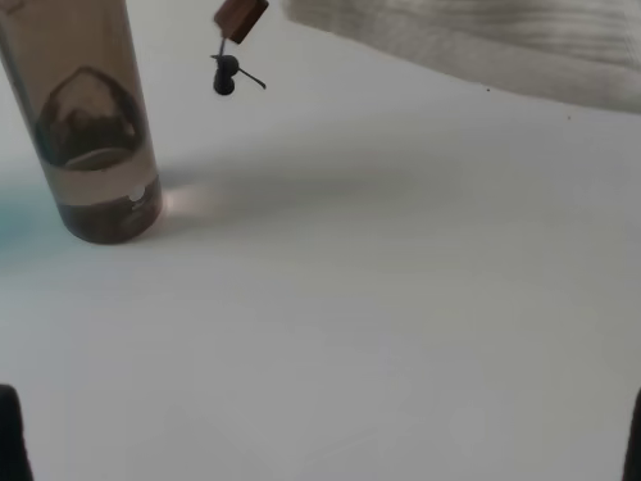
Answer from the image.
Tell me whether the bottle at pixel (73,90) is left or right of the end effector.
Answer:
That's left.
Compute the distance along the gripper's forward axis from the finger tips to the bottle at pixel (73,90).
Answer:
Roughly 29.2 centimetres ahead of the tips.
